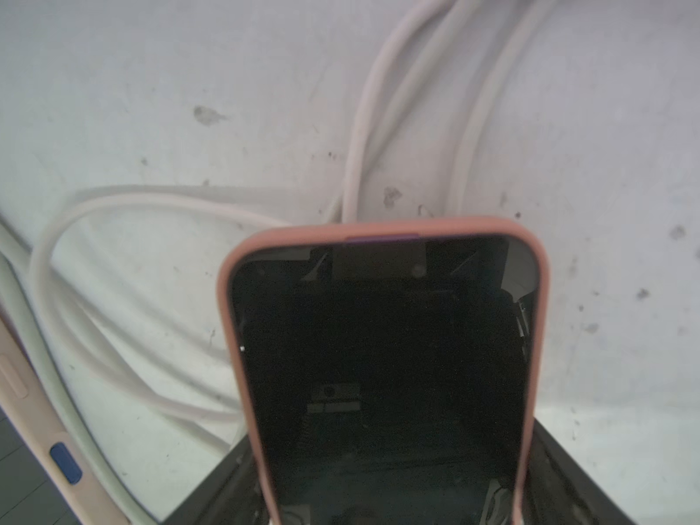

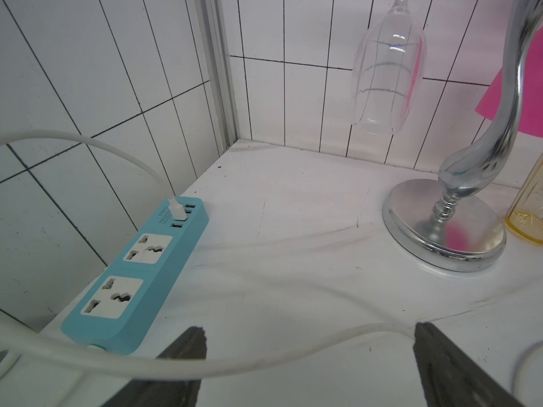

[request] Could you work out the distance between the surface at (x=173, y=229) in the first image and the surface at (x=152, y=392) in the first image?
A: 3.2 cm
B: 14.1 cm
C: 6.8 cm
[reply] C: 6.8 cm
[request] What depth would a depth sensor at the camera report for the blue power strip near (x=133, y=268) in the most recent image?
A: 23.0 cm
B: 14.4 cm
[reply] A: 23.0 cm
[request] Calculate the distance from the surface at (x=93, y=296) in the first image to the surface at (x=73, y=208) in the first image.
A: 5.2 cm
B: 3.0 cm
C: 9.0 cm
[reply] B: 3.0 cm
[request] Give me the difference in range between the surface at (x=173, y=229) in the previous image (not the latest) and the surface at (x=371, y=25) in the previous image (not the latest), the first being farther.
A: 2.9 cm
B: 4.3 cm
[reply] A: 2.9 cm
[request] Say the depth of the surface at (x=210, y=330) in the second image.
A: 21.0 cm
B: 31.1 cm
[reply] A: 21.0 cm
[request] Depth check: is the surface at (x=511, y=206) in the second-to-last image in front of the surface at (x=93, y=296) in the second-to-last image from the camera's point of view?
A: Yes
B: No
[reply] A: Yes
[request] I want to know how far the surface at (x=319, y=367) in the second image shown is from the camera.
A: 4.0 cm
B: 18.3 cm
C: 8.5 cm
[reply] B: 18.3 cm
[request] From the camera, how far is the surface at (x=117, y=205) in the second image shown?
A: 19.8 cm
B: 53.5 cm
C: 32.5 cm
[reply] C: 32.5 cm
